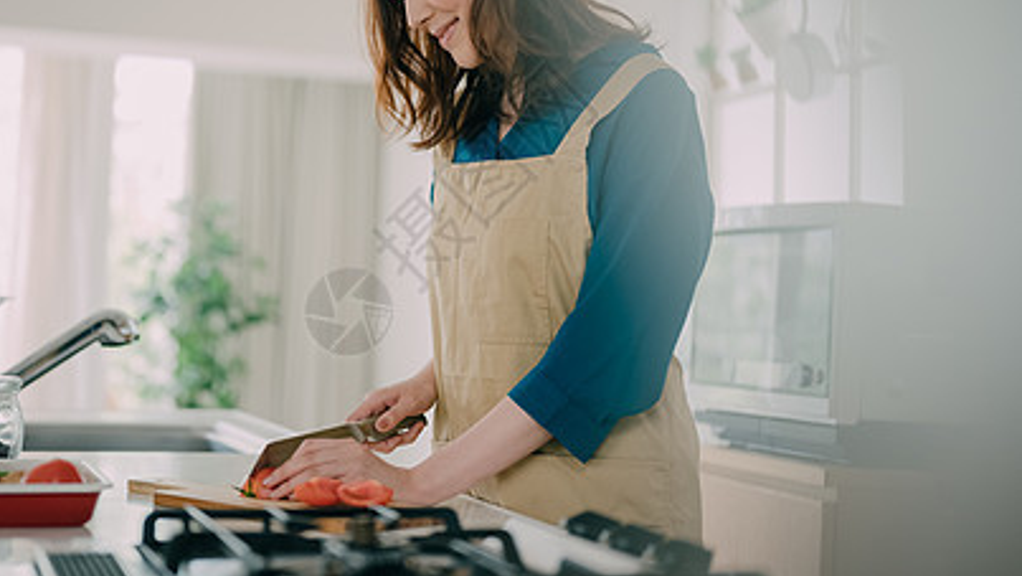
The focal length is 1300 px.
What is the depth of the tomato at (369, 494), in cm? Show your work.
Opposite edges: (339, 497), (393, 491)
Physical size ~ 4.8 cm
Size in the image = sqrt((393 - 339)**2 + (497 - 491)**2) = 54 px
Depth = focal length * physical size / size in the image = 1300 * 4.8 / 54 = 115.6 cm
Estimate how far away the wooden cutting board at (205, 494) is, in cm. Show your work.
Opposite edges: (128, 493), (302, 505)
Physical size ~ 16.5 cm
Size in the image = sqrt((302 - 128)**2 + (505 - 493)**2) = 174 px
Depth = focal length * physical size / size in the image = 1300 * 16.5 / 174 = 123.3 cm
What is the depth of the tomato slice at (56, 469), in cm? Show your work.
Opposite edges: (25, 476), (81, 476)
Physical size ~ 5.3 cm
Size in the image = 81 - 25 = 56 px
Depth = focal length * physical size / size in the image = 1300 * 5.3 / 56 = 123.0 cm
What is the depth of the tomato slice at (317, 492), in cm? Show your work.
Opposite edges: (292, 492), (339, 492)
Physical size ~ 4.3 cm
Size in the image = 339 - 292 = 47 px
Depth = focal length * physical size / size in the image = 1300 * 4.3 / 47 = 118.9 cm
